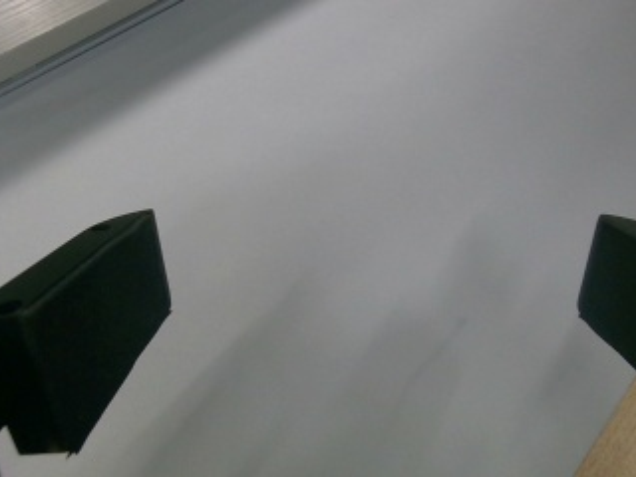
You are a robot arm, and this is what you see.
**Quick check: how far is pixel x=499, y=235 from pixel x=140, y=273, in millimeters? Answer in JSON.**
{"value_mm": 110}

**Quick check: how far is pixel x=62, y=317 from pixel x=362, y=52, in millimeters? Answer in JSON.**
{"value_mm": 166}

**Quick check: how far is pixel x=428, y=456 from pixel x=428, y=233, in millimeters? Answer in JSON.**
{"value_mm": 67}

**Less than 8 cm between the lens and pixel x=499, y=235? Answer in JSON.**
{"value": false}

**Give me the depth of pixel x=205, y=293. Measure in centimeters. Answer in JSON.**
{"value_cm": 13.5}

